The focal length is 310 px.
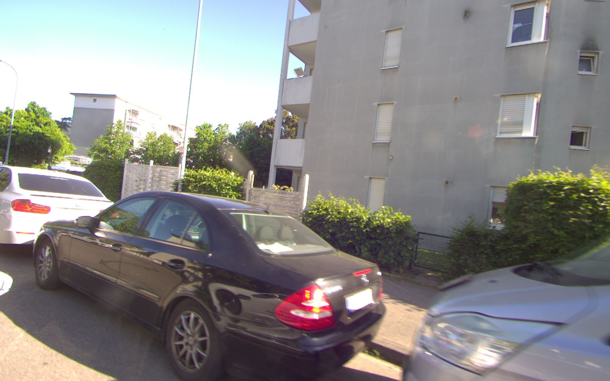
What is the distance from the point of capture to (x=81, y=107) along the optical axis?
64.0 meters

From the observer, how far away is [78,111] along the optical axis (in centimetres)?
6434

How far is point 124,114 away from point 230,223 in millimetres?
73588

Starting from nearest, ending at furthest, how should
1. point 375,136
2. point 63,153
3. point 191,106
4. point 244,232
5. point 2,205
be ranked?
point 244,232 < point 2,205 < point 191,106 < point 375,136 < point 63,153

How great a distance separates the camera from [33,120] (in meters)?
26.9

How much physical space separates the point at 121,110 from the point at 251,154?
185 ft

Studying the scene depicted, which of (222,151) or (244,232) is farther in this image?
(222,151)

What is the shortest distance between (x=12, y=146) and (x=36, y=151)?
1834 mm

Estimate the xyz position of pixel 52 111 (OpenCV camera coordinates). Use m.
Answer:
(-22.47, -7.48, 27.73)

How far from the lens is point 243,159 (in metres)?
20.5

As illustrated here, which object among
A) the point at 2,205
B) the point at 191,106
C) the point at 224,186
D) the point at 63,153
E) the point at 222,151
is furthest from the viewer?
the point at 222,151

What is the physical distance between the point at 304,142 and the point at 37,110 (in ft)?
89.6

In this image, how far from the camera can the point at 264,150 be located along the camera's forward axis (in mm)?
20597

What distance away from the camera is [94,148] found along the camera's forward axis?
5495cm

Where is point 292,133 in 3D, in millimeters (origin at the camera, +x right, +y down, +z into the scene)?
(-1737, -8029, 40094)

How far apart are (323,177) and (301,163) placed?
4.29 ft

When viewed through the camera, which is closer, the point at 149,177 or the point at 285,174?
the point at 149,177

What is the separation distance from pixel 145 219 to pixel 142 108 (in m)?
76.0

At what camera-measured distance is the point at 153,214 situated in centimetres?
310

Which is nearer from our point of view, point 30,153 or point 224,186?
point 224,186

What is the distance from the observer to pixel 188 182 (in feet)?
32.6

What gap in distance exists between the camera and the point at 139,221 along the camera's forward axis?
2977 mm

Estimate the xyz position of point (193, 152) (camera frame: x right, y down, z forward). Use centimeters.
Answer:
(-1531, -605, 4266)
